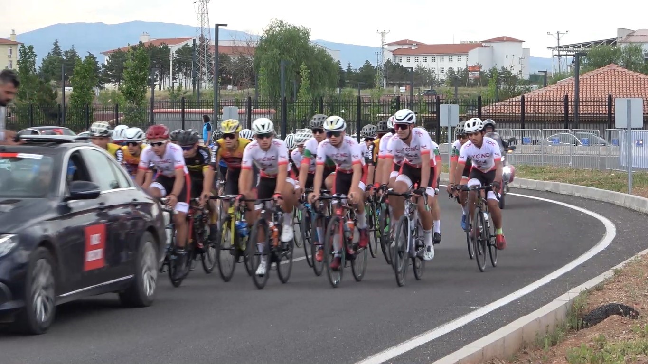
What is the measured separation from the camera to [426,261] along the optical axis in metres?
13.2

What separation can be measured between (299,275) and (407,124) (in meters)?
2.26

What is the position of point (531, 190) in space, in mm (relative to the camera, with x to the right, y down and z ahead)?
(5793, 225, 27203)

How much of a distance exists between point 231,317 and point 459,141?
816cm

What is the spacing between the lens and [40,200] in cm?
786

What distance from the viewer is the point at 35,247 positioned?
743cm

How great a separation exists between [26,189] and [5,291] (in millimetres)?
1148

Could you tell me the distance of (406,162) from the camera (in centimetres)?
1232

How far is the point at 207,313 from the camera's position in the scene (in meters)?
9.03

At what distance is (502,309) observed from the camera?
9273 millimetres

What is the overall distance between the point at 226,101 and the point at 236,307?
4179 centimetres

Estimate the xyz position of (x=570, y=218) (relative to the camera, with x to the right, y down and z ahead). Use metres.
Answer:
(4.84, 0.71, 19.12)

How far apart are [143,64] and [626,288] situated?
52.6 metres

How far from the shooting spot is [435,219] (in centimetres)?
1269

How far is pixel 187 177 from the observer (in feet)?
36.6

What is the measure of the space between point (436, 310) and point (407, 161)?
3.36 metres

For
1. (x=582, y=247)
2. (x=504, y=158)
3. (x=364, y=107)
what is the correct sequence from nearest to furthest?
1. (x=582, y=247)
2. (x=504, y=158)
3. (x=364, y=107)

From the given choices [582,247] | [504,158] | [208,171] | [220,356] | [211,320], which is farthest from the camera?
[504,158]

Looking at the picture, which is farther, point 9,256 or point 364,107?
point 364,107

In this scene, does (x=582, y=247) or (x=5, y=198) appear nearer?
(x=5, y=198)

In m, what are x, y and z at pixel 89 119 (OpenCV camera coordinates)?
(-12.73, -3.41, 52.97)

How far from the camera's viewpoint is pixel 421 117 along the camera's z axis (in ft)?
158

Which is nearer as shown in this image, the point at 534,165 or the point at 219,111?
the point at 534,165
